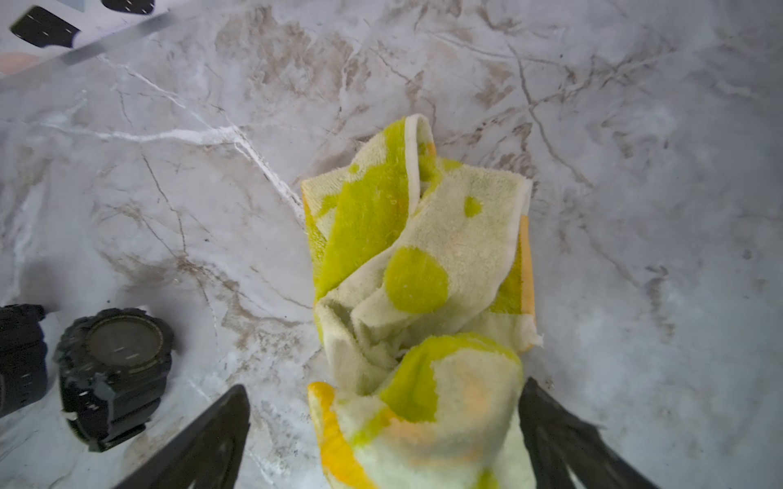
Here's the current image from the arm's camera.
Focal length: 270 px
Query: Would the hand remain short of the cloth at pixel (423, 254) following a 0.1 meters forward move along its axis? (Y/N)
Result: N.
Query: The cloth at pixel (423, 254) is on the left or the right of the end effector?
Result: right
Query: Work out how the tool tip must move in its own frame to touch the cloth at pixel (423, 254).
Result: Right 0.018 meters, then up 0.021 meters, then forward 0.059 meters.
